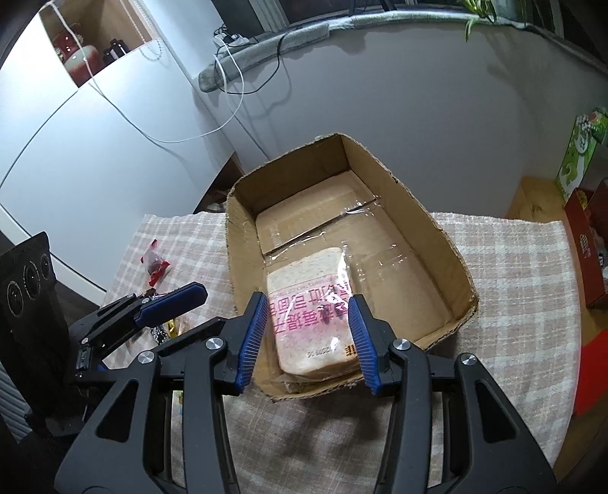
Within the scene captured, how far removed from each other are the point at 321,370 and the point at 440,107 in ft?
1.893

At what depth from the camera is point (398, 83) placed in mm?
416

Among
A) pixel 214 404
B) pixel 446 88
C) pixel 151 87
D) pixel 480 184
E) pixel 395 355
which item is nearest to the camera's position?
pixel 214 404

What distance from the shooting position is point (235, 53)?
1.517ft

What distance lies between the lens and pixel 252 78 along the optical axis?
0.510 m

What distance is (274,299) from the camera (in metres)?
0.191

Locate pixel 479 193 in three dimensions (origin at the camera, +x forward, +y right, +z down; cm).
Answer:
(56.8, 53.9, -14.2)

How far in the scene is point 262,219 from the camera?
31.6 centimetres

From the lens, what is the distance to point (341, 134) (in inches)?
10.68

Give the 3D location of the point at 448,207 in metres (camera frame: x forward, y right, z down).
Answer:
(0.663, 0.472, -0.106)

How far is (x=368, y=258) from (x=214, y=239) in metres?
0.229

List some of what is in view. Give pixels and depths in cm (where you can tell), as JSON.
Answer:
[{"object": "white cabinet", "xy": [95, 152]}, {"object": "green carton", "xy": [578, 152]}, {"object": "red-wrapped sweet", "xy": [156, 262], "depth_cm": 32.7}, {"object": "open cardboard box", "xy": [289, 179], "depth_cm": 30.7}]

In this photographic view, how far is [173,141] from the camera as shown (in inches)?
21.41

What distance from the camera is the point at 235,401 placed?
0.191 meters

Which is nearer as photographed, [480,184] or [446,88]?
[446,88]

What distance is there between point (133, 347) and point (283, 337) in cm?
29.8

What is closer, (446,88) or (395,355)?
(395,355)

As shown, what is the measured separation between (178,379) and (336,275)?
5.90 inches
